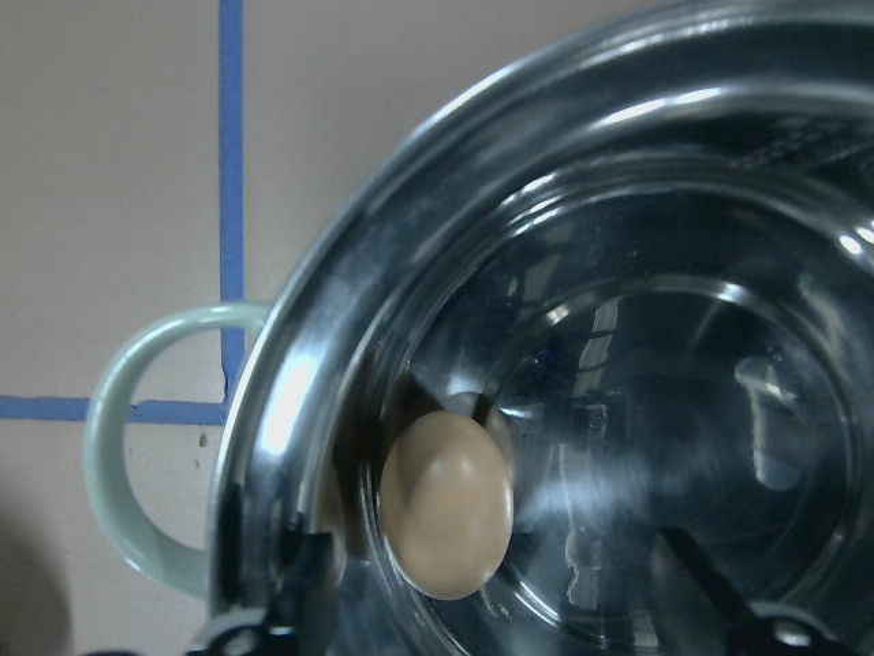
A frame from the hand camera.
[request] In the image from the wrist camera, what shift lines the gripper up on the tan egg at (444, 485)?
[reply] left by 0.012 m, up by 0.008 m
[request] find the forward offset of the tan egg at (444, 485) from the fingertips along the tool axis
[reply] 0.028 m
